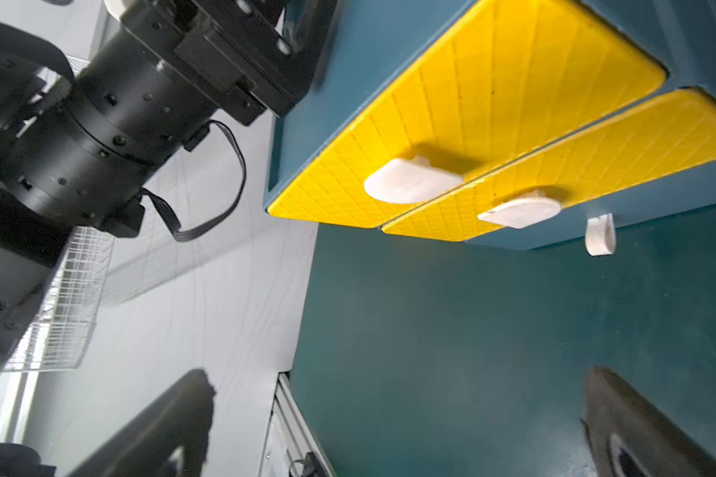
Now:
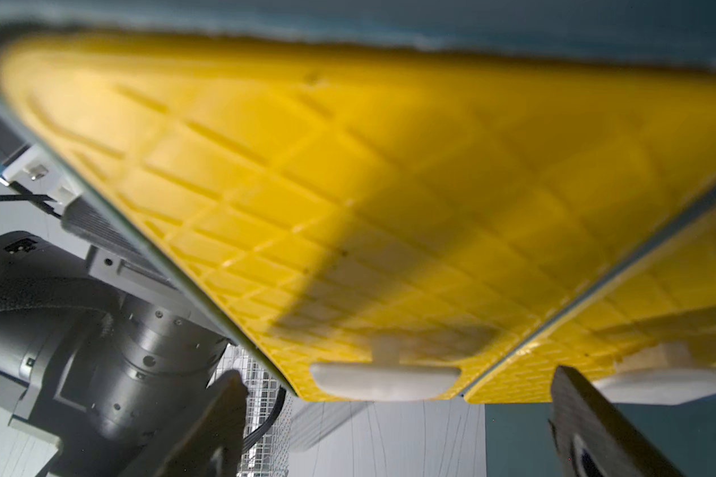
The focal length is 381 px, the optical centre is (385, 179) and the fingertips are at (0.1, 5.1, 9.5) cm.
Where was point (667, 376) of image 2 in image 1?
[538, 202]
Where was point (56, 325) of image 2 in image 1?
out of view
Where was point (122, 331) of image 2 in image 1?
[86, 105]
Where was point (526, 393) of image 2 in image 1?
[438, 221]
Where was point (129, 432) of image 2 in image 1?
[69, 210]
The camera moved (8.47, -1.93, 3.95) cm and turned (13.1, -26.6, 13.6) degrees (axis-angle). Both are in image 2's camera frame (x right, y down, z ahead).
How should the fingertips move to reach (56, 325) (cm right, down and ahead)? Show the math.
Same point in image 1: out of view, so can't triangulate
Depth ≈ 18.4 cm
Right of the camera ≈ -16.0 cm
Down from the camera ≈ 6.6 cm
From the fingertips = (right, down, depth) - fingertips = (-16.0, 6.6, 18.4) - (0.1, 5.1, 9.5) = (-16.1, 1.5, 8.9) cm
Between the fingers? no
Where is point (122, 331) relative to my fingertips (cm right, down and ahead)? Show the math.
Same point in image 1: (86, 105)
Lens distortion: small
With the camera's turn undone = (86, 105) rotated by (-13.1, 26.6, -13.6) degrees = (309, 239)
Shift in x = 309 - 122 = 187 px
Pixels from centre = 309 - 385 = -76 px
Depth = (focal length · move right - pixels from centre · move ahead) / shift = (381 · 8.47 - (-76) · 3.95) / 187 = (3227.07 - (-300.2)) / 187 = 3527.27 / 187 = 18.9 cm
Right of the camera ≈ -13.1 cm
Down from the camera ≈ 7.1 cm
From the fingertips = (right, down, depth) - fingertips = (-13.1, 7.1, 18.9) - (0.1, 5.1, 9.5) = (-13.2, 2.0, 9.4) cm
Between the fingers? no
